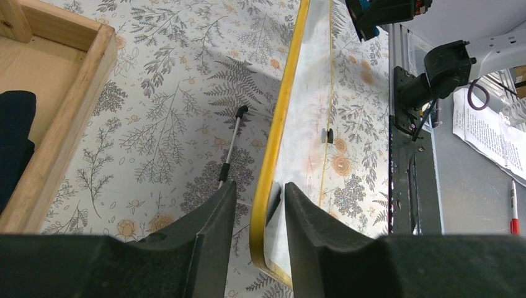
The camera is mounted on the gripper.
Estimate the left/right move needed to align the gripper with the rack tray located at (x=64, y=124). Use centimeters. 20.3 left
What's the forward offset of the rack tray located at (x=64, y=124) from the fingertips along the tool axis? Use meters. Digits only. 0.115
